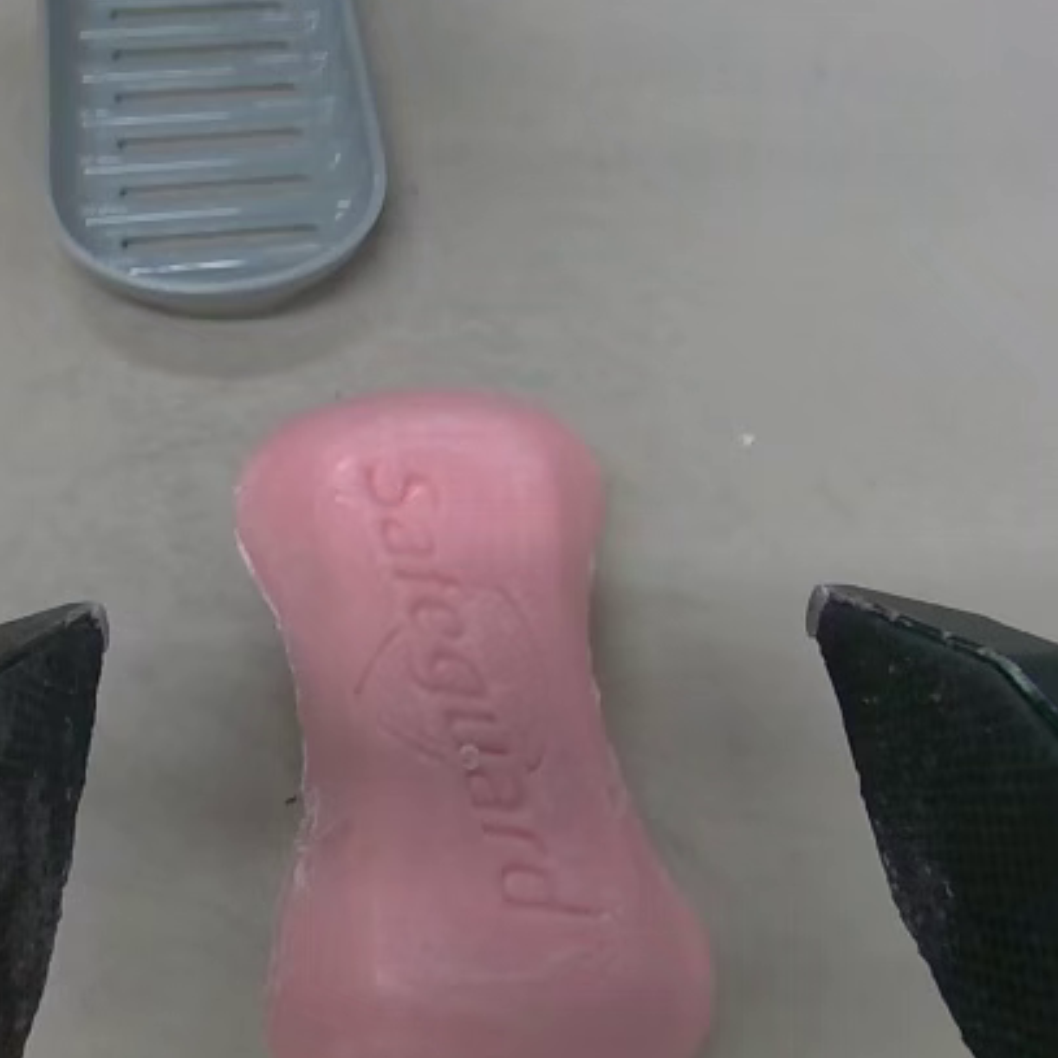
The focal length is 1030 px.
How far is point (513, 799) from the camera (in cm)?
11.1
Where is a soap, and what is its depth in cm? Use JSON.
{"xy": [453, 739], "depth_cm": 11.4}
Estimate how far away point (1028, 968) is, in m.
0.069
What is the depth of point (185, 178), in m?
0.188
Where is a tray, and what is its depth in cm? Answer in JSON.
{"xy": [219, 126], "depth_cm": 19.6}
